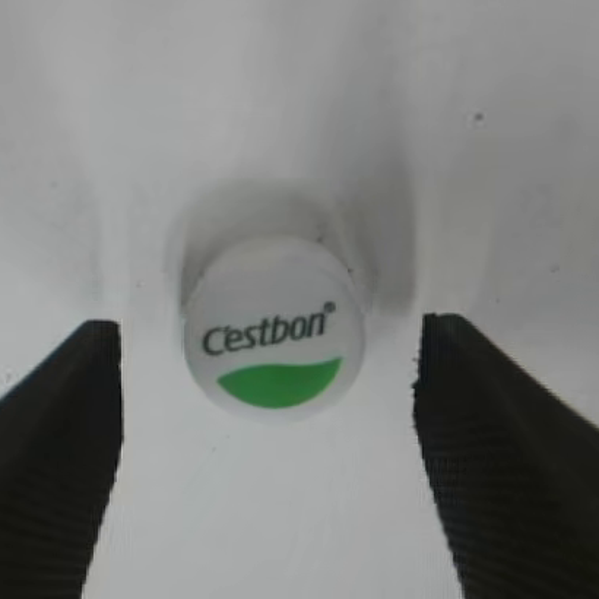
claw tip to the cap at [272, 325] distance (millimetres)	10
